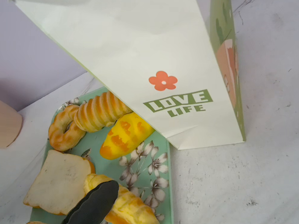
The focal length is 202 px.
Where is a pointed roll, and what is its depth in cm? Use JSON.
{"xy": [124, 135], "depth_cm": 35.1}
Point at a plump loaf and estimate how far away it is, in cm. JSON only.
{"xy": [134, 215], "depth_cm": 27.1}
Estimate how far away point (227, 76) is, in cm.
19.8
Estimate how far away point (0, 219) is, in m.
0.466
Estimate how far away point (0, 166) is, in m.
0.545
